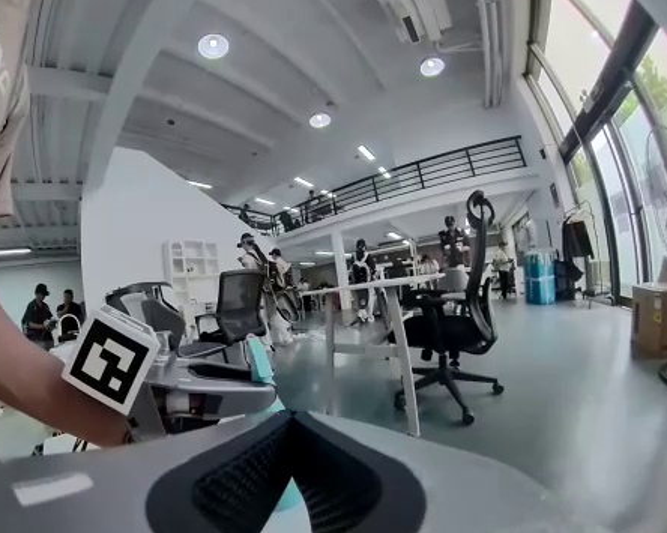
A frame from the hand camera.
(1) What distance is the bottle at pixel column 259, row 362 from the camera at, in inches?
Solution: 8.7
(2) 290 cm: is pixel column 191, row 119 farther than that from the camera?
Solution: Yes
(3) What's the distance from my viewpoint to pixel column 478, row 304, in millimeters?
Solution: 1046
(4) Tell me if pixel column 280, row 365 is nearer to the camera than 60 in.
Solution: No
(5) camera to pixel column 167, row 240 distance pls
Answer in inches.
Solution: 125.4
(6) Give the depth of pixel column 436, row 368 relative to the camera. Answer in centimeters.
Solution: 126.7
